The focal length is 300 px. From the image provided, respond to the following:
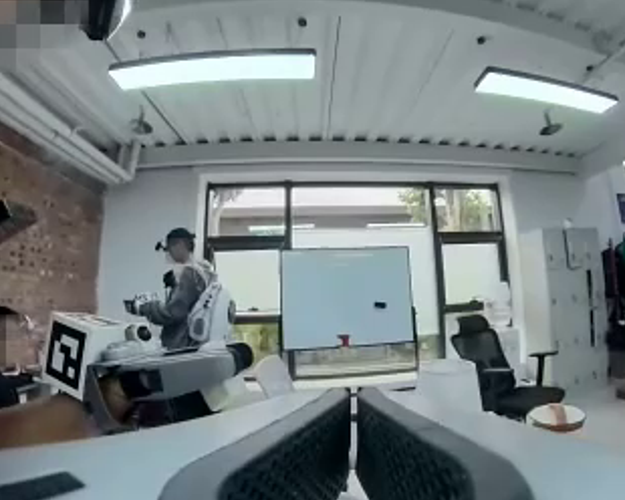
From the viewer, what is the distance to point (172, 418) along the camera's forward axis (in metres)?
0.243

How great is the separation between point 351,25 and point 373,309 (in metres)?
2.208

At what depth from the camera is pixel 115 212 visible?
10.263 feet

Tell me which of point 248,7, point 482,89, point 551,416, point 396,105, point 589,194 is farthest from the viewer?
point 589,194

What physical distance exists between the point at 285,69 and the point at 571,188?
3.894m

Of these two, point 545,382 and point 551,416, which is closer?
point 551,416

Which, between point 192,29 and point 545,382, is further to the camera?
point 545,382

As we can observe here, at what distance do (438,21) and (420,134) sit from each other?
167.8 centimetres

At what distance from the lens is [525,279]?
283.5 cm

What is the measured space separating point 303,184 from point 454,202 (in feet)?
5.918

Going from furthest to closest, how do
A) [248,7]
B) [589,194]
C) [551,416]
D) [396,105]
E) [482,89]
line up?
1. [589,194]
2. [396,105]
3. [482,89]
4. [248,7]
5. [551,416]

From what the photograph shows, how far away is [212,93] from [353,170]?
1.640m

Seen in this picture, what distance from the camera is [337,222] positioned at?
3.380m

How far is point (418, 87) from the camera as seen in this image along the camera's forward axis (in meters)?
2.169

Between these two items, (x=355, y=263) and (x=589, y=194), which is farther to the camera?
(x=589, y=194)

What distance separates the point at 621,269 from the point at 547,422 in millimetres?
3904

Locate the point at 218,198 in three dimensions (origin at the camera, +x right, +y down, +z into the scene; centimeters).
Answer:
(-107.0, -57.7, 342.5)

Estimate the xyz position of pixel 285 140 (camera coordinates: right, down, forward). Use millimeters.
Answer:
(-299, -1147, 3109)

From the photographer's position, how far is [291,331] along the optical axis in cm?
263.5

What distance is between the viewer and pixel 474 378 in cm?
52.2

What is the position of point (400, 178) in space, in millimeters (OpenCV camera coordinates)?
(989, -818, 3328)

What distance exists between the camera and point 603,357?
7.822 feet

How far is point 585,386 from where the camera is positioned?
2355mm
